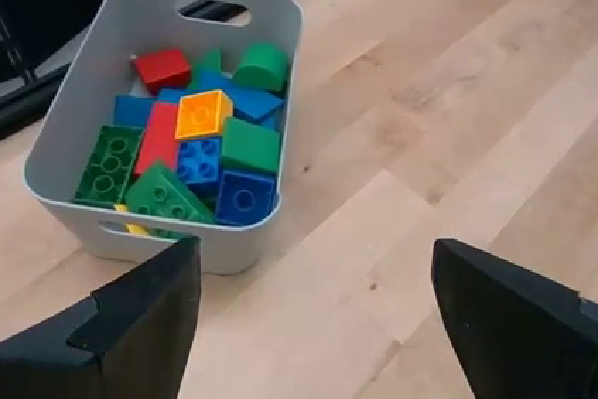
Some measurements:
What's the straight-line gap from fingertip to the small blue block at <197, 152>? In cm, please.
Answer:
20.9 cm
State the distance between the gripper fingertips and the green block at <250, 142>. In cm, please.
Answer:
20.1 cm
